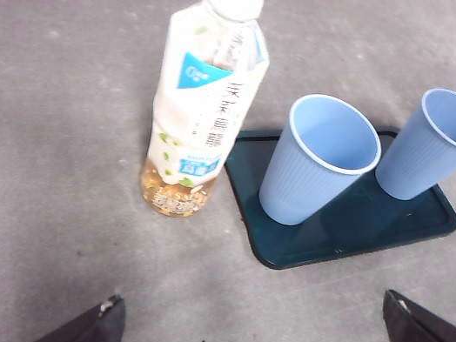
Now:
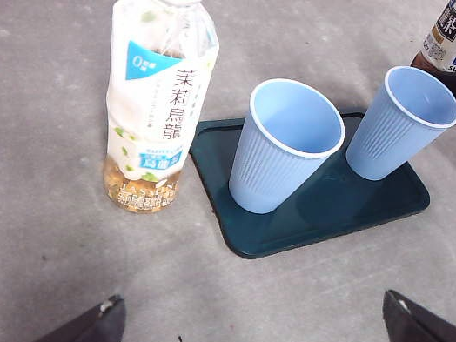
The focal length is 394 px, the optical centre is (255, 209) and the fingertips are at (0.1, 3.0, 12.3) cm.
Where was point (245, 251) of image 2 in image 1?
[272, 261]
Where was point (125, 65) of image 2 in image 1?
[178, 74]
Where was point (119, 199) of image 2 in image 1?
[154, 202]
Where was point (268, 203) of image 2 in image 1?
[297, 215]
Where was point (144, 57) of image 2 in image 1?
[197, 67]
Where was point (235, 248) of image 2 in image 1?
[261, 257]
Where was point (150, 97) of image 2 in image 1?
[199, 107]
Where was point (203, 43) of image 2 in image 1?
[253, 57]
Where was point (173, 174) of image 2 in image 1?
[208, 181]
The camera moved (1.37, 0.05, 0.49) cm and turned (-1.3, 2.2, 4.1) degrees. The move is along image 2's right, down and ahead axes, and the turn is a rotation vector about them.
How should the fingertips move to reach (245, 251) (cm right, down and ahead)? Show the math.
In image 1: (272, 261)
Lens distortion: small
Corrected for the turn = (272, 261) rotated by (1.3, -2.2, -4.1) degrees = (260, 251)
Parallax in x = 260 - 245 = 15 px
Pixels from centre = 260 - 255 = 5 px
Depth = (focal length · move right - pixels from centre · move ahead) / parallax = (394 · 1.37 - 5 · 0.49) / 15 = (539.78 - 2.45) / 15 = 537.33 / 15 = 35.8 cm
Right of the camera = (x - centre x) · depth / focal length = (245 - 255) · 35.8 / 394 = -0.9 cm
Down from the camera = (y - centre y) · depth / focal length = (251 - 209) · 35.8 / 394 = 3.8 cm
Offset = (right, down, depth) - fingertips = (-0.9, 3.8, 35.8) - (0.1, 3.0, 12.3) = (-1.0, 0.8, 23.5) cm
Between the fingers? no
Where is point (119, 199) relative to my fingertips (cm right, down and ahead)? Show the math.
In image 1: (154, 202)
Lens distortion: small
Corrected for the turn = (154, 202) rotated by (1.3, -2.2, -4.1) degrees = (137, 201)
Parallax in x = 137 - 119 = 18 px
Pixels from centre = 137 - 255 = -118 px
Depth = (focal length · move right - pixels from centre · move ahead) / parallax = (394 · 1.37 - (-118) · 0.49) / 18 = (539.78 - (-57.82)) / 18 = 597.6 / 18 = 33.2 cm
Right of the camera = (x - centre x) · depth / focal length = (119 - 255) · 33.2 / 394 = -11.5 cm
Down from the camera = (y - centre y) · depth / focal length = (199 - 209) · 33.2 / 394 = -0.8 cm
Offset = (right, down, depth) - fingertips = (-11.5, -0.8, 33.2) - (0.1, 3.0, 12.3) = (-11.6, -3.8, 20.9) cm
Between the fingers? no
